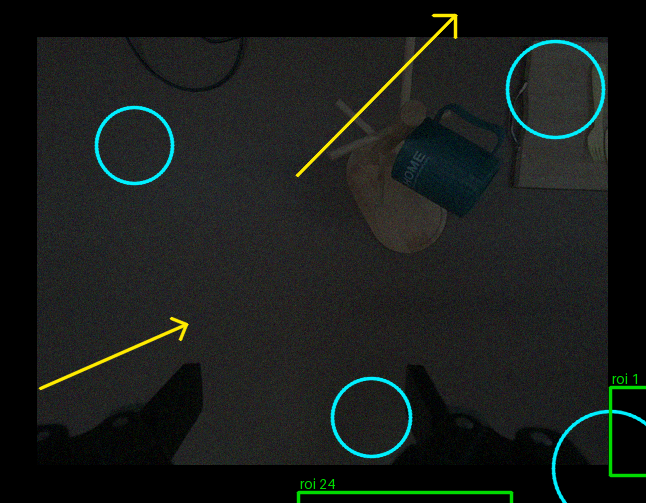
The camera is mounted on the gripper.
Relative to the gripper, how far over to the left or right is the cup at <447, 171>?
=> right: 14.1cm
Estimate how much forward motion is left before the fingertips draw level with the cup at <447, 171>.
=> 21.7cm
